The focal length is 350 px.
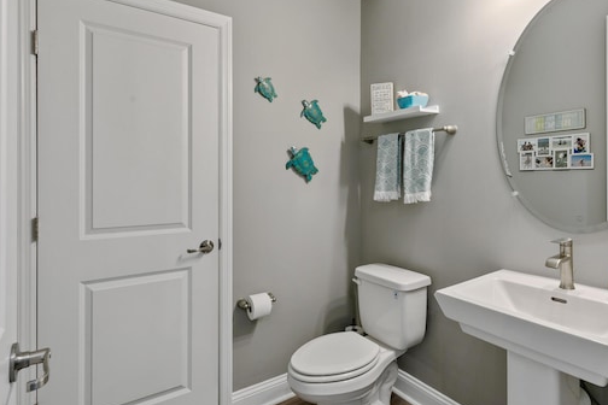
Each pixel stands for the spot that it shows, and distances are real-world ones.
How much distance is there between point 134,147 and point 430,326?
1.79 m

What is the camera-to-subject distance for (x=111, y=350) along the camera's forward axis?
5.53 feet

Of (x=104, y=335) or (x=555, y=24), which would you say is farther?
(x=104, y=335)

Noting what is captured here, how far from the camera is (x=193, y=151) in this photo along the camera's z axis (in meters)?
1.82

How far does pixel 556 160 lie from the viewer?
1410 millimetres

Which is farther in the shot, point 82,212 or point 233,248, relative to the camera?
point 233,248

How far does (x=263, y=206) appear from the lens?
2062 mm

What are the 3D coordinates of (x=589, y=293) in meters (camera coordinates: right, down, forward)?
(1.06, 0.34, 1.25)

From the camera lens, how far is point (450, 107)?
181 centimetres

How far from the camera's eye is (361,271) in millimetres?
2087

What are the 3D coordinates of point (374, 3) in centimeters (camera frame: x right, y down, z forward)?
(48, -133, 227)

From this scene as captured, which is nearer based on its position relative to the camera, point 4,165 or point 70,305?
point 4,165

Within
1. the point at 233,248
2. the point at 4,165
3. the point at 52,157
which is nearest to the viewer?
the point at 4,165

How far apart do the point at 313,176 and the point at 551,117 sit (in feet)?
4.26

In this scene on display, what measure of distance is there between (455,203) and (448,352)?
81 cm

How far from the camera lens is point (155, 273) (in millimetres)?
1769

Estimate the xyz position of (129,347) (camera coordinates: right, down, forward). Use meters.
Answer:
(-0.79, 0.66, 1.72)

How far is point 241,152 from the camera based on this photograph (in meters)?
1.97

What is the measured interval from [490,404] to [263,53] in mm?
2161

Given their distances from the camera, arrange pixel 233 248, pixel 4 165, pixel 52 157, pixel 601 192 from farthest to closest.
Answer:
pixel 233 248 > pixel 52 157 > pixel 601 192 > pixel 4 165

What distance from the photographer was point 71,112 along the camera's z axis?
155cm

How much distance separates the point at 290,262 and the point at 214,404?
32.4 inches

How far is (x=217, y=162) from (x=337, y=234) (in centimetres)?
92
